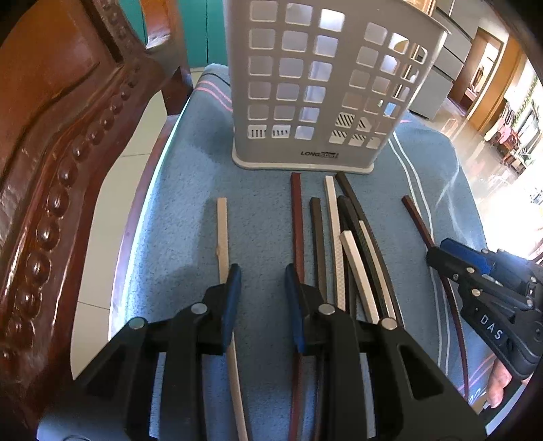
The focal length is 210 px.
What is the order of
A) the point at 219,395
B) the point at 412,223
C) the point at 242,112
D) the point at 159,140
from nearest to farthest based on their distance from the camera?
the point at 219,395 < the point at 242,112 < the point at 412,223 < the point at 159,140

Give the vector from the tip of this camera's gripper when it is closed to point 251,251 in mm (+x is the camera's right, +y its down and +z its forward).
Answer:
(-7, -14, 1)

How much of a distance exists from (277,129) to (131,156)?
862mm

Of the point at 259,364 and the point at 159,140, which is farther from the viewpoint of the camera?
the point at 159,140

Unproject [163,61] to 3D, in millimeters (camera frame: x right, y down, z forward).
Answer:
(-88, -140, 130)

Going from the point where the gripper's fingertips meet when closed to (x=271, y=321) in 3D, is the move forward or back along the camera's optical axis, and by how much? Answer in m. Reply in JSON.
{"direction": "back", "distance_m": 0.020}

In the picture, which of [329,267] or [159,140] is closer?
[329,267]

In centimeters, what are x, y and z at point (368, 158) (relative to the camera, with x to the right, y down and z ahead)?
(9.5, -5.5, 16.6)

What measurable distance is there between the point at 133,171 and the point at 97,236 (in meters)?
0.30

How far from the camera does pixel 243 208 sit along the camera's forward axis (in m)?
0.15

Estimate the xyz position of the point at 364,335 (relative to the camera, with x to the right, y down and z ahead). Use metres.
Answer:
(0.039, 0.045, 0.064)

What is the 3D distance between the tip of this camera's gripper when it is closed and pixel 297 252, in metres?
0.03

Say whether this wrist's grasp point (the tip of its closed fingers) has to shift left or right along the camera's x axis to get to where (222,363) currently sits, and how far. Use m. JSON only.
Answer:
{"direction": "left", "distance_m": 0.023}

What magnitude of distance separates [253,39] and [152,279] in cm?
14.7

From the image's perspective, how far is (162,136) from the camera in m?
0.20

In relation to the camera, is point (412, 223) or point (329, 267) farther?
point (412, 223)

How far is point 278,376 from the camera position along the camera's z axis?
0.10 metres

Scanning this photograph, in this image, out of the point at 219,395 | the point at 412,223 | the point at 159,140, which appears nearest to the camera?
the point at 219,395

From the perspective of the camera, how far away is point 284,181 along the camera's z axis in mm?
162

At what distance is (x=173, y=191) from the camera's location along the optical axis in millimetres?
135

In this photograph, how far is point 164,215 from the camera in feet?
0.41

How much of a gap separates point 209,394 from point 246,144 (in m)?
0.17

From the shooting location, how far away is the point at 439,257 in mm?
122

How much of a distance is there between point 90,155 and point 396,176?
246 millimetres

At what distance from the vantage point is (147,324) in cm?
6.4

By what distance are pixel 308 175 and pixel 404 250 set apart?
0.10 meters

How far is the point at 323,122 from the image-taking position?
13.3 centimetres
